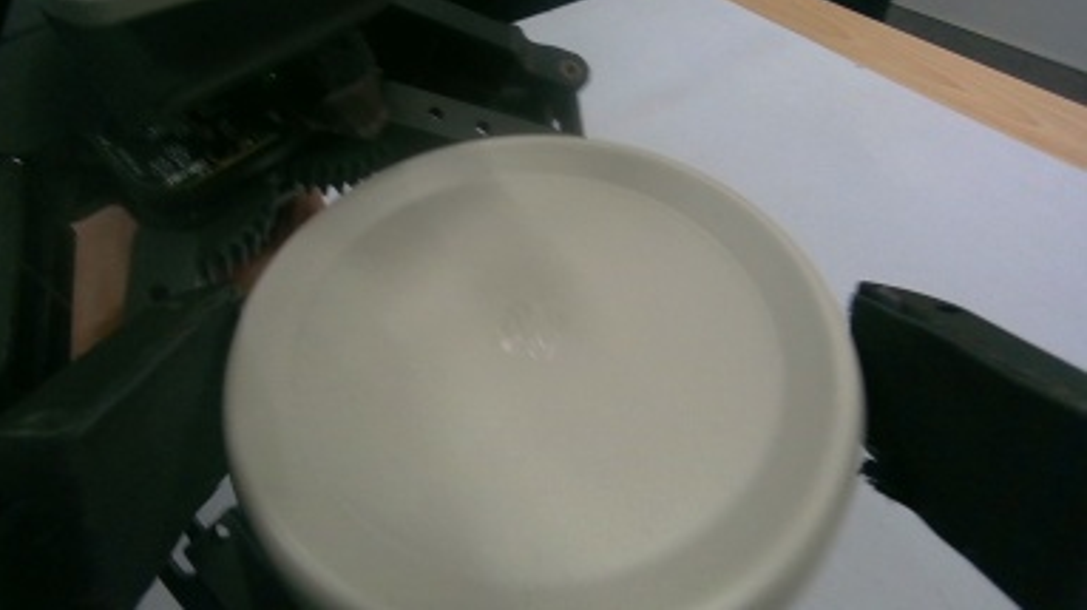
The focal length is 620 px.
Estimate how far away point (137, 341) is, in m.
0.071
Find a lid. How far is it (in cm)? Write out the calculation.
Position in the image: (537, 387)
Endpoints: (228, 373), (858, 373)
Size in the image = 858 − 228 = 630 px
Actual size ≈ 7.8 cm
Depth = focal length × actual size ÷ size in the image = 620 × 7.8 ÷ 630 = 7.7 cm
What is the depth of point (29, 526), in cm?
5.7
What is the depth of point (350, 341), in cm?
8.0
